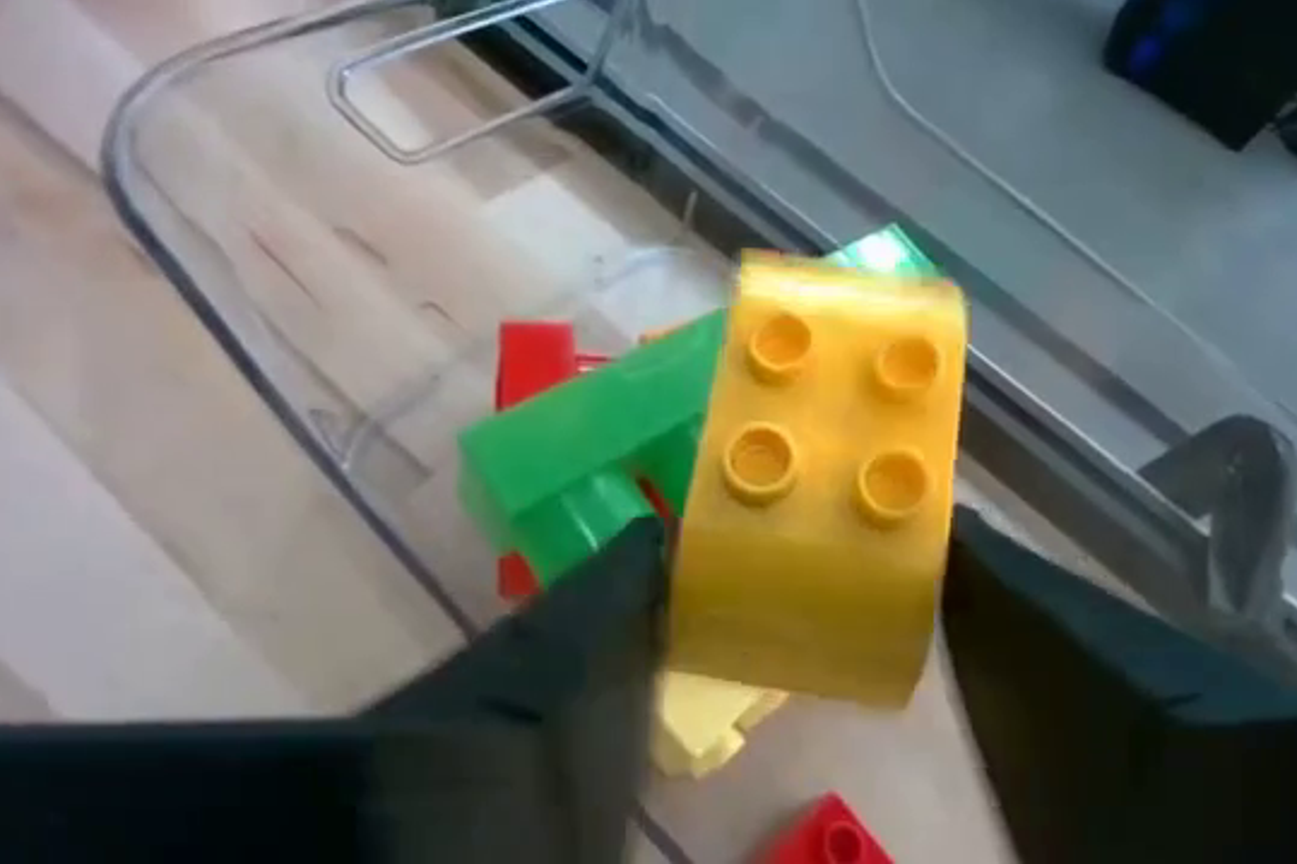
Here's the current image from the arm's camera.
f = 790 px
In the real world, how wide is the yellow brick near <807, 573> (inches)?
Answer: I'd estimate 1.3 inches.
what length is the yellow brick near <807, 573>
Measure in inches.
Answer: My estimate is 2.3 inches.
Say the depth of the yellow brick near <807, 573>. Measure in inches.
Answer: Somewhere near 3.8 inches.
